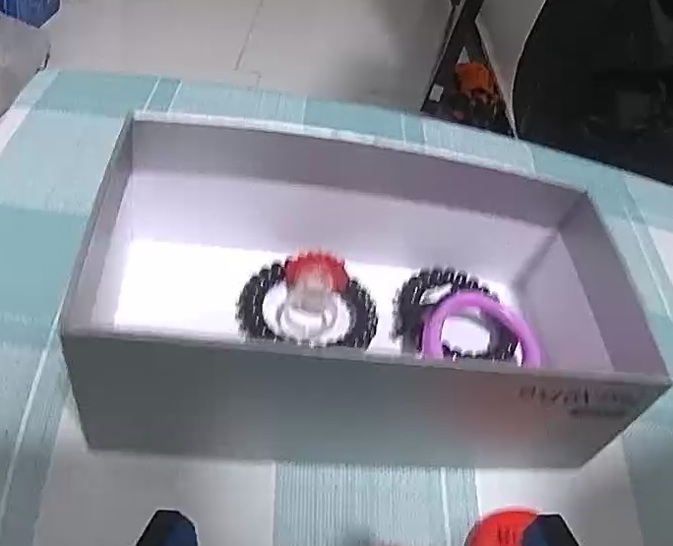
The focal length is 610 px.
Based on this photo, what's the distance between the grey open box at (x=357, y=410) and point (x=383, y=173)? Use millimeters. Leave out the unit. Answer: 97
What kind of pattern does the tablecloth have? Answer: The tablecloth has a checked pattern of wide bands and thin lines.
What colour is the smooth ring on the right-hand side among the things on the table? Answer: The smooth ring is purple.
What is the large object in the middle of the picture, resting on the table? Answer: An open box
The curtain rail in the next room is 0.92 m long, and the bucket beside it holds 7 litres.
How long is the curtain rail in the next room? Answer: 0.92 m
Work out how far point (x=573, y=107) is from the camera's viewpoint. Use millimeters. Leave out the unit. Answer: 545
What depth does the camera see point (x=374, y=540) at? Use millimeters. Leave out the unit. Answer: 177
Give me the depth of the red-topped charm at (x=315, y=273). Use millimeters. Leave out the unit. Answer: 227
